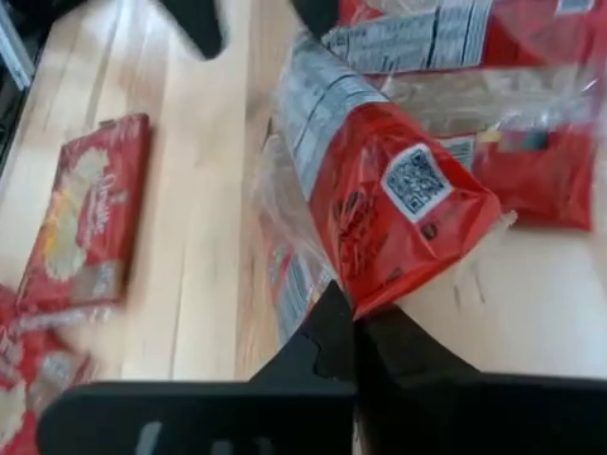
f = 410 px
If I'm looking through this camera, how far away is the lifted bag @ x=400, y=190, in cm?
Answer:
Around 9.4 centimetres.
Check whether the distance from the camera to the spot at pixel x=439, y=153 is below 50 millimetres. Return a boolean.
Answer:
False
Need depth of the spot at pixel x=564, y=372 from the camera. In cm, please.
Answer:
Its depth is about 15.8 centimetres.
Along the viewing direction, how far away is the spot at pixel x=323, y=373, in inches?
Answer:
The spot at pixel x=323, y=373 sits about 2.4 inches away.
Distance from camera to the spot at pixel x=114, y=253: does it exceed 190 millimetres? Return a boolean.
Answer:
True
